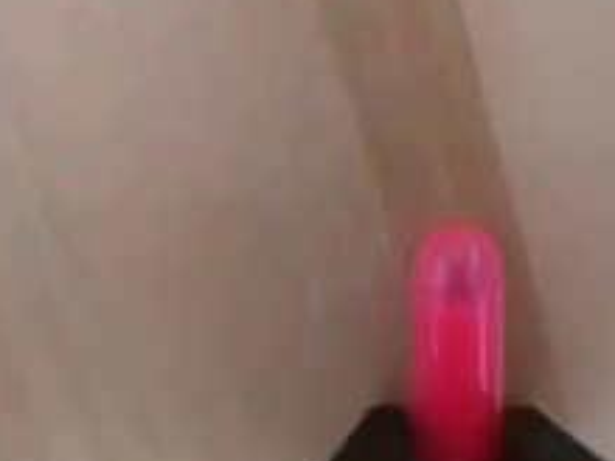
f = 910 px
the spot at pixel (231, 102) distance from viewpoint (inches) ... 3.7
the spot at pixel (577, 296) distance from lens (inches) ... 3.8
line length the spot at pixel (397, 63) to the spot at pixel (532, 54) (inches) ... 0.5
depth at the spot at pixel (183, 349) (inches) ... 3.9
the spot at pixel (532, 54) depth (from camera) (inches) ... 3.6
